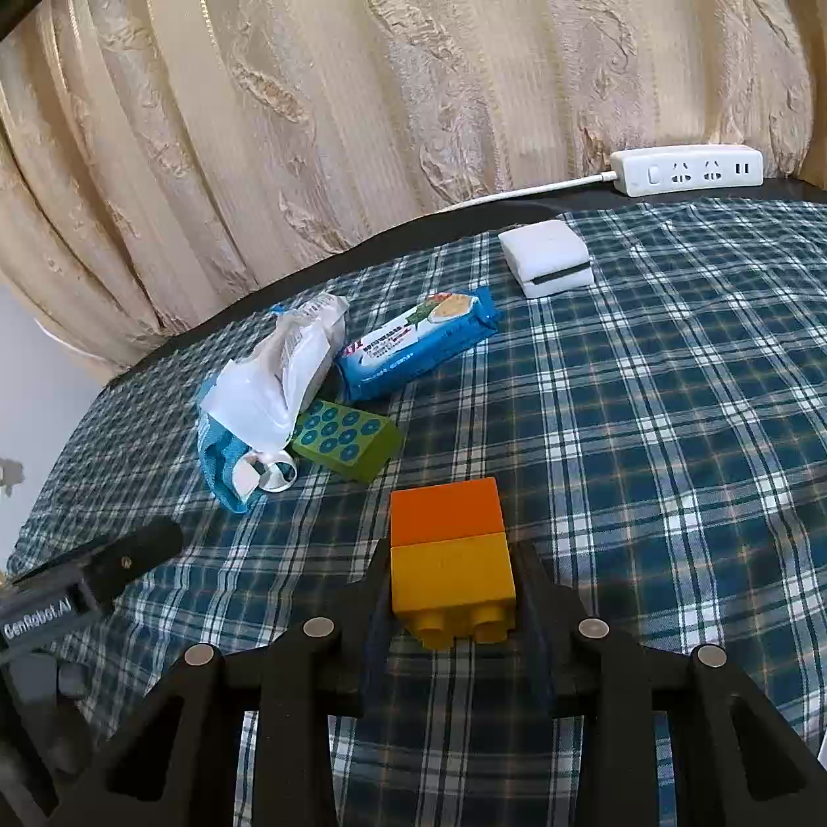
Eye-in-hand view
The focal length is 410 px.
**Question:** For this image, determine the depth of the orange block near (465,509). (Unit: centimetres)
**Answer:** About 11.3 centimetres.

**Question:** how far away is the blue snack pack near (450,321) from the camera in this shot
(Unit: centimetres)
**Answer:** About 20.4 centimetres from the camera.

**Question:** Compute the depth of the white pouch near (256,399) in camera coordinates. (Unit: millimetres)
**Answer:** Its depth is about 183 millimetres.

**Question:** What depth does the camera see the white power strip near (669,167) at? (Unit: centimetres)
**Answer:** About 28.7 centimetres.

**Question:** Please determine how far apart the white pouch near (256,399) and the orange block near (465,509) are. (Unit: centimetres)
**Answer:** It's about 12.9 centimetres.

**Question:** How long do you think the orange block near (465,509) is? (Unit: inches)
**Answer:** About 1.2 inches, I think.

